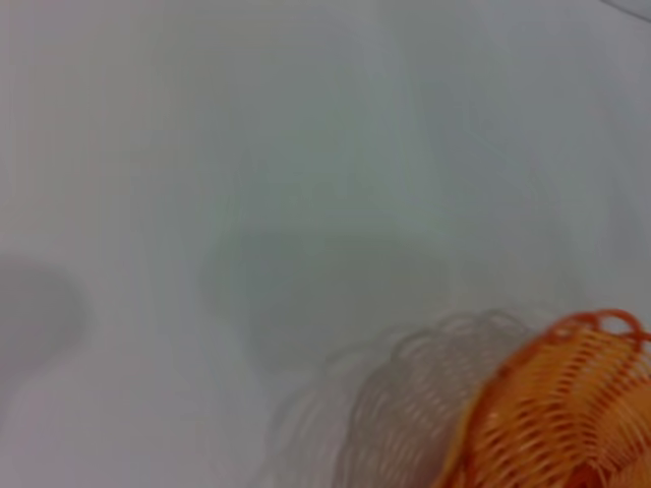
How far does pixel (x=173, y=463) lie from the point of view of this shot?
about 0.175 m
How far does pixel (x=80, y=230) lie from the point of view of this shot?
about 0.185 m
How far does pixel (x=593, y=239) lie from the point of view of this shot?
about 0.361 m
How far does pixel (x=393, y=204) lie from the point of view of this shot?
about 0.271 m
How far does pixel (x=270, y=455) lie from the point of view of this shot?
about 0.193 m
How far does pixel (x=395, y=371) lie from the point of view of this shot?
about 0.236 m
